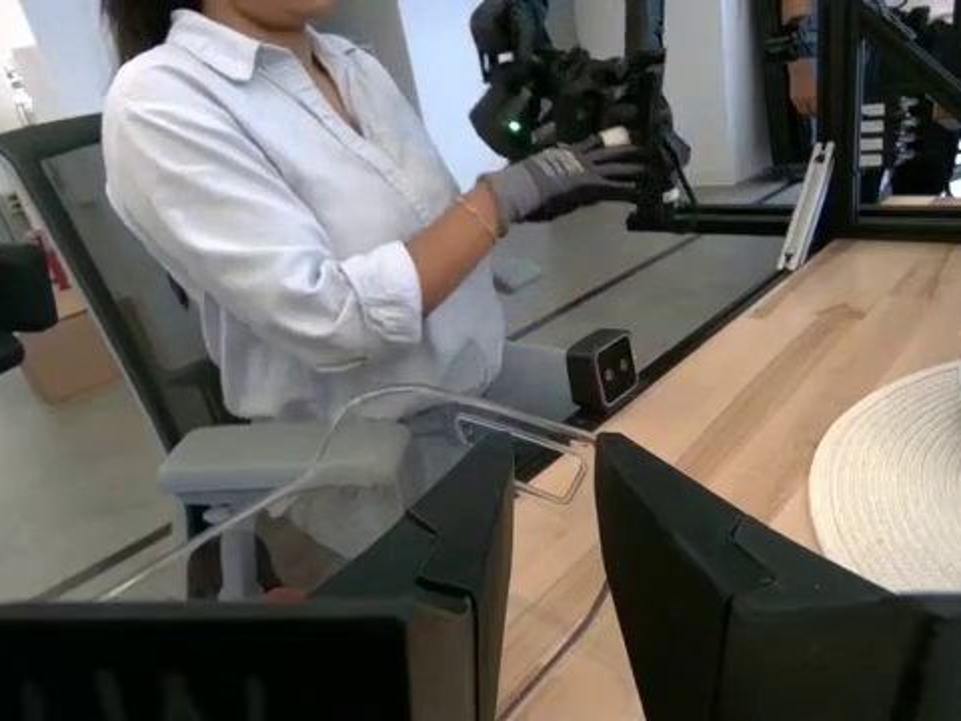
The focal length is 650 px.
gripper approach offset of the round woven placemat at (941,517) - 18.2 centimetres
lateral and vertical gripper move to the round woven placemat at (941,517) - right by 20.8 centimetres; down by 13.2 centimetres
